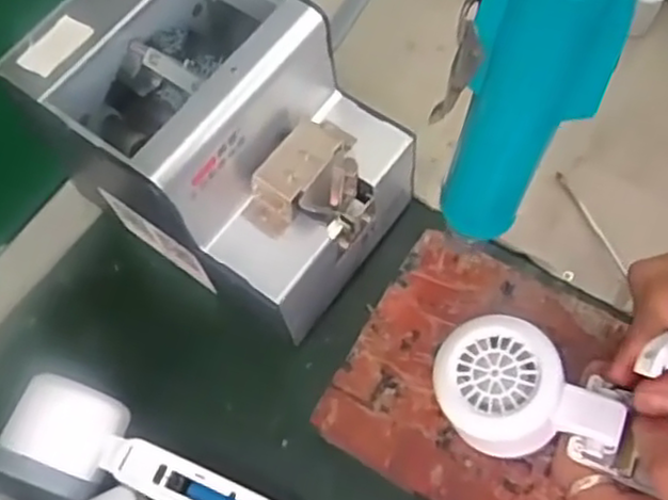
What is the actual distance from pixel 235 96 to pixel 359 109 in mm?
90

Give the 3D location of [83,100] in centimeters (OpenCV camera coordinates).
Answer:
(-13.1, -7.8, 39.2)

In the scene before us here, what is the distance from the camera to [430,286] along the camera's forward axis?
419mm

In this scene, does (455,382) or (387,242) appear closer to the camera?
(455,382)

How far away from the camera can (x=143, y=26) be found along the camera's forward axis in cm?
39.8

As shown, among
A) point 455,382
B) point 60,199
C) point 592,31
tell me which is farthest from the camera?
point 60,199

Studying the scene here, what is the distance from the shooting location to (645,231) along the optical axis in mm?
462

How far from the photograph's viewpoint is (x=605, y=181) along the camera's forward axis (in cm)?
47.5

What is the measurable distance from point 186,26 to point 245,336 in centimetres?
18.7

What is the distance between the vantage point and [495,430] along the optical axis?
33.5 centimetres

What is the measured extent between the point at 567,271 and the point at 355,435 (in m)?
0.166

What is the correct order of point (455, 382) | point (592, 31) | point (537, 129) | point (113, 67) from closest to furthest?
point (592, 31), point (537, 129), point (455, 382), point (113, 67)

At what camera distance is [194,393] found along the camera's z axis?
449 millimetres

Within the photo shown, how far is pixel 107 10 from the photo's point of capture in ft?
1.308

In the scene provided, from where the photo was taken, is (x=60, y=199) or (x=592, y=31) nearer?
(x=592, y=31)

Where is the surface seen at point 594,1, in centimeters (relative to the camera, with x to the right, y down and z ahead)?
(7.2, -6.9, 20.6)

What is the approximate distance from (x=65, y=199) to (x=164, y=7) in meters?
0.168

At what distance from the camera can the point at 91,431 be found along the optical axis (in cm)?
40.4

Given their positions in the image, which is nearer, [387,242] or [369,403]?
[369,403]

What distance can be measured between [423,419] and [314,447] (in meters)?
0.071

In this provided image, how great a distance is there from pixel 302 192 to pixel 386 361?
0.102 meters

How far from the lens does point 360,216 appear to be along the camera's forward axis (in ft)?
1.356

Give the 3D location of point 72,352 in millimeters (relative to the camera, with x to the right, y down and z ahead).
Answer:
(-159, 62, 460)
